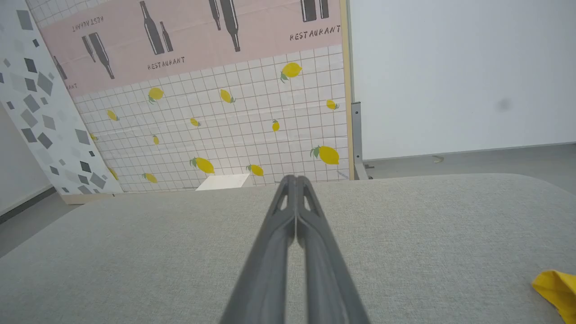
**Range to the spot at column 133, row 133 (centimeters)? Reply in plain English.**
The spot at column 133, row 133 has a depth from the camera of 105 cm.

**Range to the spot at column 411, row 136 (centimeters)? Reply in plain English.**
The spot at column 411, row 136 has a depth from the camera of 103 cm.

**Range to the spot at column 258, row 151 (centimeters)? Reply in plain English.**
The spot at column 258, row 151 has a depth from the camera of 99 cm.

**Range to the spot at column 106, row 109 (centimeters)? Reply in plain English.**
The spot at column 106, row 109 has a depth from the camera of 101 cm.

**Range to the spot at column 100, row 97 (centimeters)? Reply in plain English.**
The spot at column 100, row 97 has a depth from the camera of 99 cm.

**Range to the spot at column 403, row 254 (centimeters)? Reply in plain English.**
The spot at column 403, row 254 has a depth from the camera of 26 cm.

